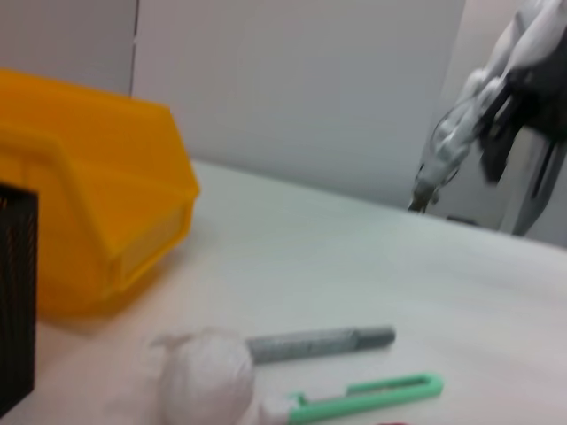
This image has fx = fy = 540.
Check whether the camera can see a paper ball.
yes
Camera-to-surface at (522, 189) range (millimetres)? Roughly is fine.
It's roughly 1860 millimetres from the lens.
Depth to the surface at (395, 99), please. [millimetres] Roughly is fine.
688 millimetres or so.
